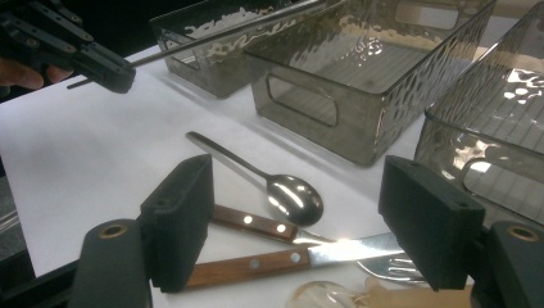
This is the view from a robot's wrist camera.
Point (191, 85) sits deeper in the scene than point (329, 122), by 140 mm.
The wooden-handled knife at (257, 266) and the wooden-handled fork at (257, 225) sit about 32 mm from each other.
The camera sees point (87, 94) at a depth of 413 mm.
The distance of the metal spoon at (295, 195) from point (268, 229) is about 36 mm.
Between the wooden-handled fork at (257, 225) and point (170, 109), the one lying at greater depth is point (170, 109).
The metal spoon at (295, 195) is at a depth of 223 mm.
Between point (223, 193) and point (268, 229), the nearer to the camera turns out to be point (268, 229).
